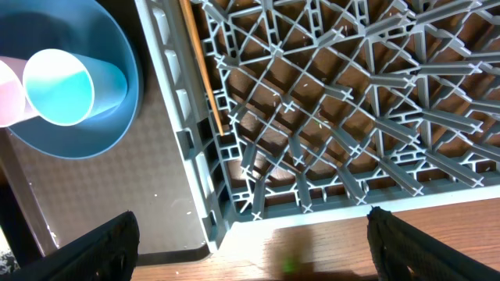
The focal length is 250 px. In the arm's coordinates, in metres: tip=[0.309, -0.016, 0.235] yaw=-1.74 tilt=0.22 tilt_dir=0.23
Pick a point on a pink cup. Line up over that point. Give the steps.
Pink cup: pixel (16, 110)
Going straight down, the gripper lands at: (264, 126)
Offset right in the picture ≈ -0.263 m
Offset up in the picture ≈ 0.024 m
Picture right, in the arm's axes = (cos(yaw), sin(yaw)) = (cos(-1.74), sin(-1.74)) = (-0.168, -0.986)
Picture up, in the arm's axes = (-sin(yaw), cos(yaw)) = (0.986, -0.168)
Move = offset right × picture right + offset up × picture up = -0.263 × (-0.168, -0.986) + 0.024 × (0.986, -0.168) = (0.068, 0.255) m
New position = tip + move = (0.309, -0.016) + (0.068, 0.255) = (0.377, 0.239) m
Length of the move = √(0.068² + 0.255²) = 0.264 m
Lined up to begin with (within 0.02 m)? 0.264 ≥ 0.02, so no
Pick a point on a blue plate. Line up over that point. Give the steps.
Blue plate: pixel (72, 26)
Going straight down, the gripper lands at: (264, 126)
Offset right in the picture ≈ -0.248 m
Offset up in the picture ≈ 0.124 m
Picture right, in the arm's axes = (cos(yaw), sin(yaw)) = (cos(-1.74), sin(-1.74)) = (-0.168, -0.986)
Picture up, in the arm's axes = (-sin(yaw), cos(yaw)) = (0.986, -0.168)
Move = offset right × picture right + offset up × picture up = -0.248 × (-0.168, -0.986) + 0.124 × (0.986, -0.168) = (0.164, 0.224) m
New position = tip + move = (0.309, -0.016) + (0.164, 0.224) = (0.473, 0.208) m
Length of the move = √(0.164² + 0.224²) = 0.278 m
Lined up to begin with (within 0.02 m)? 0.278 ≥ 0.02, so no
